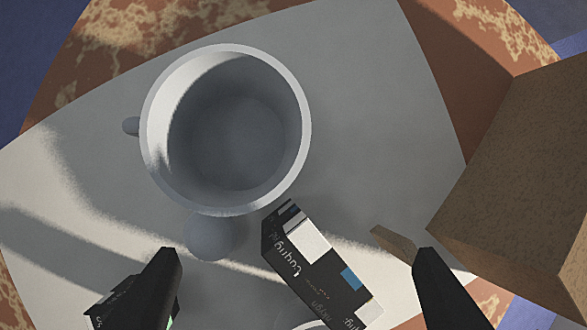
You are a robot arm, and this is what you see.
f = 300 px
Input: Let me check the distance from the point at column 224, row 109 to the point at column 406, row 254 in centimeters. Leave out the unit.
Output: 18.3
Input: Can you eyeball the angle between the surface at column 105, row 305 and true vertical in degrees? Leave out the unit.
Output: 0
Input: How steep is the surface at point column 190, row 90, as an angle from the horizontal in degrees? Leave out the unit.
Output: 89
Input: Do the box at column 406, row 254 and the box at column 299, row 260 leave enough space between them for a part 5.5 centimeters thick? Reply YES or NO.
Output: NO
